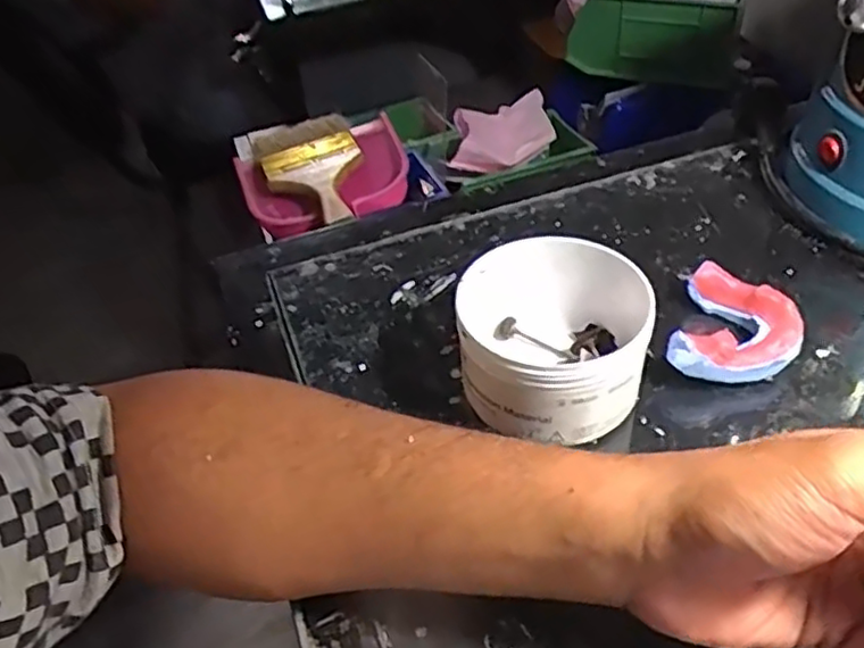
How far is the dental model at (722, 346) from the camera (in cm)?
38.9
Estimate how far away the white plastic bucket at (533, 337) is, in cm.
36.9
